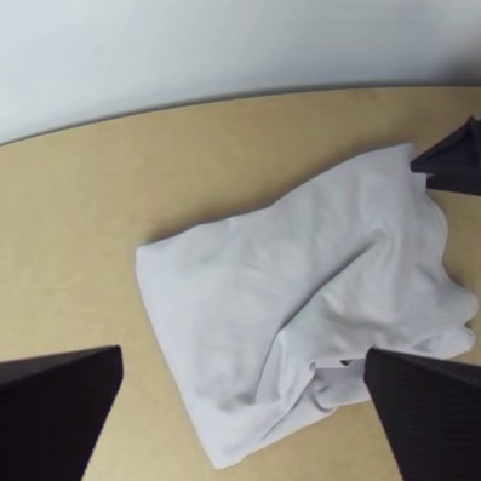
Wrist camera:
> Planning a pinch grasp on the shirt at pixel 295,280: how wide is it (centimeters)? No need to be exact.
20 cm
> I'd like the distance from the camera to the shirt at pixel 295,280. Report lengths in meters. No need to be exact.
0.36 m
